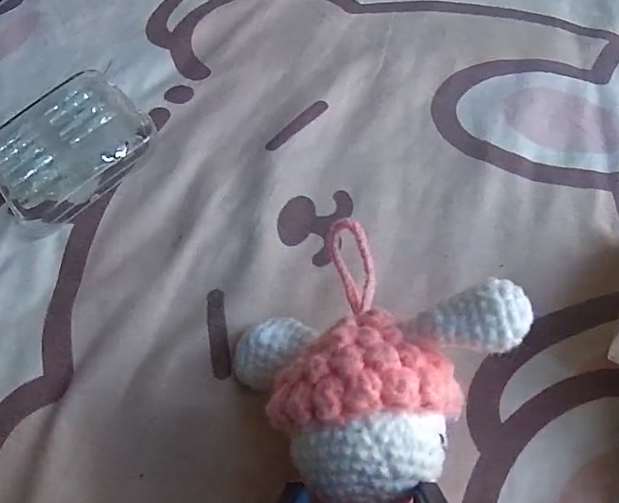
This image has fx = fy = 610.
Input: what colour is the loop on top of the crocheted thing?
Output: The loop is pink.
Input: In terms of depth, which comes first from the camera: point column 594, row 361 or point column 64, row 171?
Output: point column 594, row 361
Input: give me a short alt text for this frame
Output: A small crocheted toy with a hanging loop lies on a cartoon-print cloth near a clear plastic case.
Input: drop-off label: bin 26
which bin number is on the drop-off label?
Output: The drop-off label says bin 26.
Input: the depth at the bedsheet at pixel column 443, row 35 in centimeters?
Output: approx. 29.4 centimetres
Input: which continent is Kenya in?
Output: Kenya is in Africa.
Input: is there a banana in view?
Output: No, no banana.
